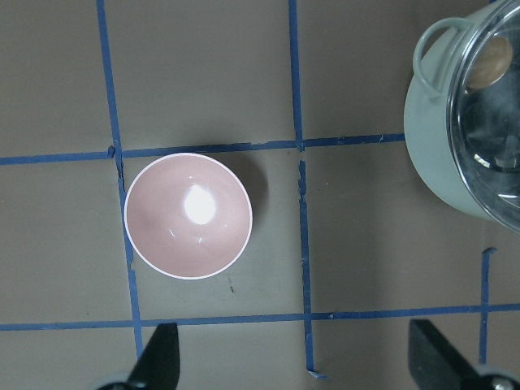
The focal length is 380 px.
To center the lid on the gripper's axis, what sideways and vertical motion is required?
Right by 239 millimetres, up by 141 millimetres
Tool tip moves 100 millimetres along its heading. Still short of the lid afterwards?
Yes
